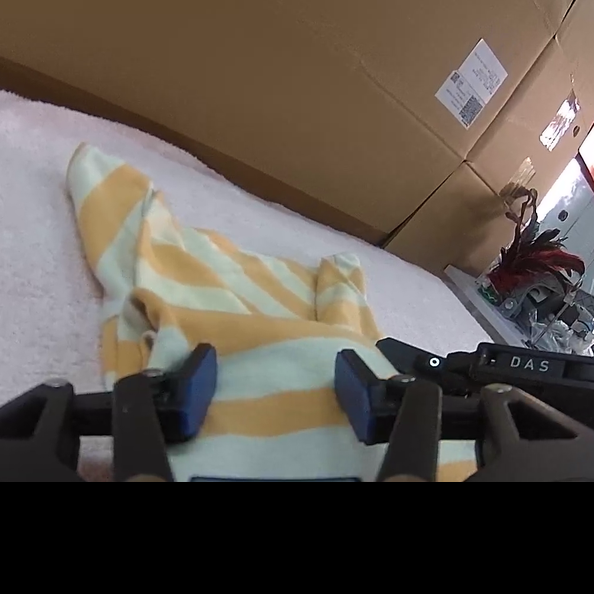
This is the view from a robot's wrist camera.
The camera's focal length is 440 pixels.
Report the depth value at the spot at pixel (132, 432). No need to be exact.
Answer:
About 72mm.
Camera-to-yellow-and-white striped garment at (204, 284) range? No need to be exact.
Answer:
About 204mm.
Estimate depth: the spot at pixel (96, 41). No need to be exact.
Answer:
About 291mm.
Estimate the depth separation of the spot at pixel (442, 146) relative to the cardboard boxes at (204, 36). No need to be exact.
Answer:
About 174mm.
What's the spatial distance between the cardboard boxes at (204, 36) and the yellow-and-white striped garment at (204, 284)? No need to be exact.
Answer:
About 222mm.
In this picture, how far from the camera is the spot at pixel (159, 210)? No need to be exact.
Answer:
About 227mm.
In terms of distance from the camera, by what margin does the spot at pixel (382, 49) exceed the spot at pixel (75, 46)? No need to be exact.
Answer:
About 99mm.
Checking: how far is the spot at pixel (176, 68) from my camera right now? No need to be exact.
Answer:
About 333mm.
